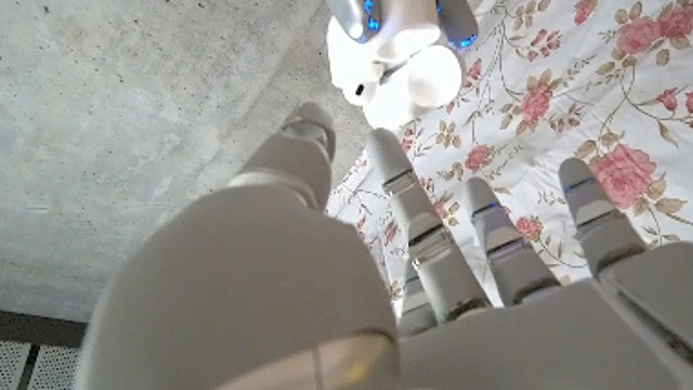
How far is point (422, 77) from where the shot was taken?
0.531ft

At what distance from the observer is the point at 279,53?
92.2 centimetres

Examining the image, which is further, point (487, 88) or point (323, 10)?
point (323, 10)

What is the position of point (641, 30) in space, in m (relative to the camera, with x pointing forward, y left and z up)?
(0.499, -0.402, 0.209)

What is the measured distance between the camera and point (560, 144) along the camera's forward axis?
20.99 inches

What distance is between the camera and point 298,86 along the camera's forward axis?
0.98 meters

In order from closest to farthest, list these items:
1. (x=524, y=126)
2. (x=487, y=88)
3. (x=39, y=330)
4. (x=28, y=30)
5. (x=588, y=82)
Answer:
(x=588, y=82) → (x=524, y=126) → (x=487, y=88) → (x=28, y=30) → (x=39, y=330)

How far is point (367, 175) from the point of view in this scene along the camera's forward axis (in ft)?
3.02

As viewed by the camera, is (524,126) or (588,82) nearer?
(588,82)

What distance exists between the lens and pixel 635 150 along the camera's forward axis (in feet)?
1.46

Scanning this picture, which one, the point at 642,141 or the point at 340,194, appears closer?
the point at 642,141

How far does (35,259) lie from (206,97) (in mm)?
607

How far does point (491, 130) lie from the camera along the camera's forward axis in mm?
668

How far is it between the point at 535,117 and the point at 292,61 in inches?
21.69

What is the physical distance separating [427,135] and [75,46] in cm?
66.9

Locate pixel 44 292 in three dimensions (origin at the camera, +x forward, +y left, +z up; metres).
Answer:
(1.232, 0.782, -0.241)

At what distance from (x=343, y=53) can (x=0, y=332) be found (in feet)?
4.62

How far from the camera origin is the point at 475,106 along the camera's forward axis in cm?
71.4

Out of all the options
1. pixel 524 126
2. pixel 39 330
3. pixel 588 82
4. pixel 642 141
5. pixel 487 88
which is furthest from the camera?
pixel 39 330

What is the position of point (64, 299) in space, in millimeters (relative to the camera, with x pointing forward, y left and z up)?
(1262, 754, -268)

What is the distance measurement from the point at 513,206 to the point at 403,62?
46.7 cm

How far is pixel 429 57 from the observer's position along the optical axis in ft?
0.51

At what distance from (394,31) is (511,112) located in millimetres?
562
